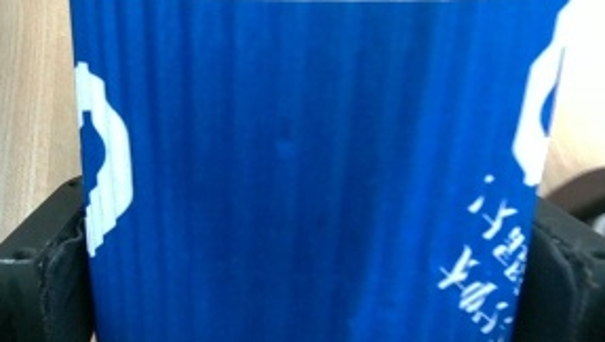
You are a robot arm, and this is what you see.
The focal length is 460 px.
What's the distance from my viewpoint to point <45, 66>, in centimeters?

17.4

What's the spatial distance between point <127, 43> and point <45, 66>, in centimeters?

15.6

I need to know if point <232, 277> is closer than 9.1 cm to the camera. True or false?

True.

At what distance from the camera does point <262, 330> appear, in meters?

0.054

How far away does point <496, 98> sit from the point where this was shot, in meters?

0.051

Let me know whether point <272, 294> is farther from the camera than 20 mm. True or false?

True.

